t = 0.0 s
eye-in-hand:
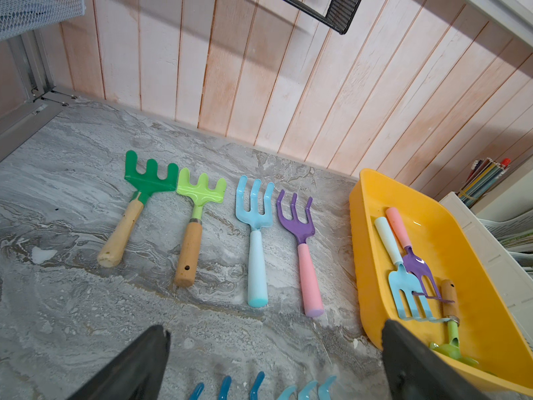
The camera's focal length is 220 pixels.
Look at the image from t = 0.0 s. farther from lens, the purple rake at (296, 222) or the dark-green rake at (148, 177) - The purple rake.
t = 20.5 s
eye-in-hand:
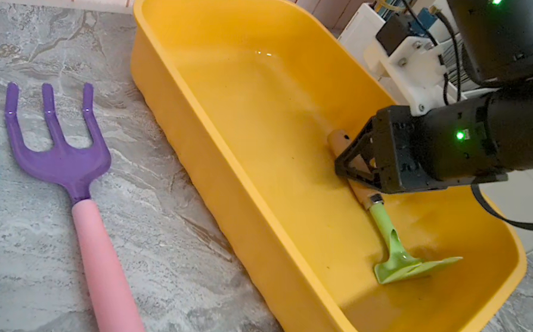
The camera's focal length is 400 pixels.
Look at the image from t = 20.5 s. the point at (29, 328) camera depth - 8.2 inches.
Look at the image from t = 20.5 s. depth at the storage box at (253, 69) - 18.5 inches.
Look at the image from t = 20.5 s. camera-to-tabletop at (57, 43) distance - 13.9 inches.
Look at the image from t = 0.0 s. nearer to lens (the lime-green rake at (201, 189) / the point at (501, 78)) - The lime-green rake at (201, 189).
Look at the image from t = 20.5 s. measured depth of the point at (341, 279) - 13.6 inches.
